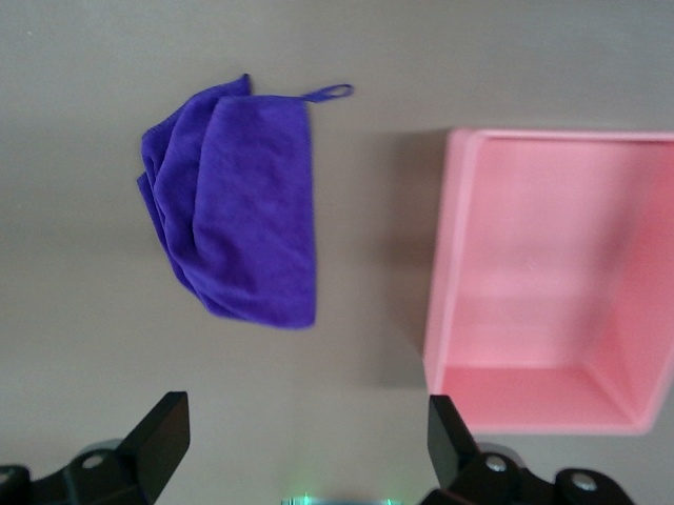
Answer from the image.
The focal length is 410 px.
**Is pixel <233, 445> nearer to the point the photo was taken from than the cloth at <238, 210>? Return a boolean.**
False

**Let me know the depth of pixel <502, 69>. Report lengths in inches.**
15.4in.

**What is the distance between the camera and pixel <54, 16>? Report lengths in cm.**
37.1cm.

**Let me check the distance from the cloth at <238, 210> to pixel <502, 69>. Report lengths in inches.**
11.8in.

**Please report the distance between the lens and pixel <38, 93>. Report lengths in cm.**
39.8cm.

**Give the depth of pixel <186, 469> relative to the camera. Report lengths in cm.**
62.2cm.

